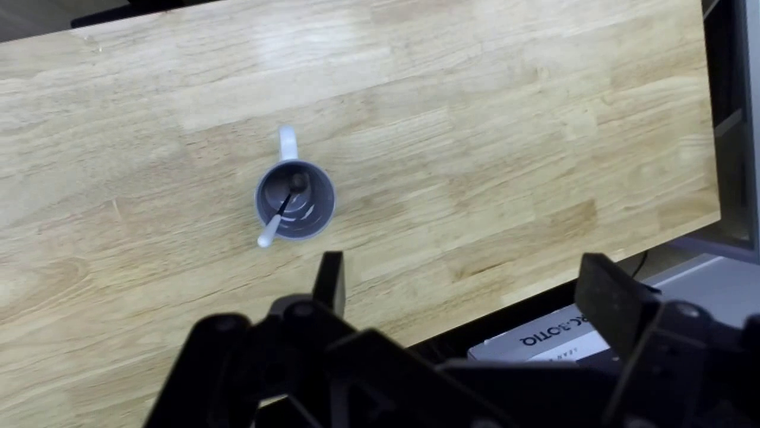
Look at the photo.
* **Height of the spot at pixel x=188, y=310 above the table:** 0 centimetres
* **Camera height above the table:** 58 centimetres
